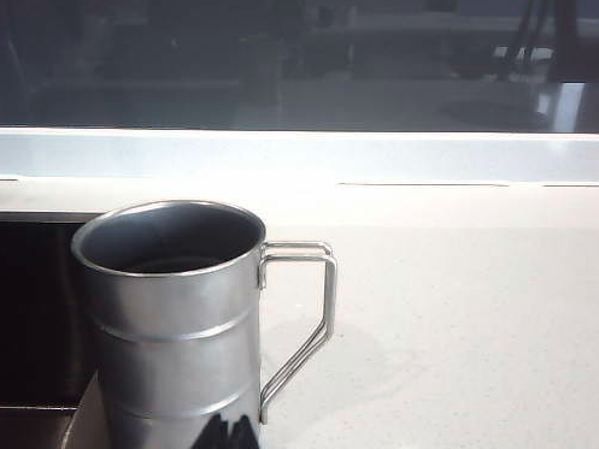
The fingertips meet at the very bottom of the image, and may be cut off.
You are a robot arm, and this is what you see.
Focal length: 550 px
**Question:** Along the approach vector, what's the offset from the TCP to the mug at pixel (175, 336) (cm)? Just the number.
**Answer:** 8.5

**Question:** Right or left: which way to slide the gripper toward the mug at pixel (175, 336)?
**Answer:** left

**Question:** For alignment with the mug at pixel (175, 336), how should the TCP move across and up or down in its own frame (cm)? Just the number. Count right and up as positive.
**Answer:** [-3.2, -5.6]

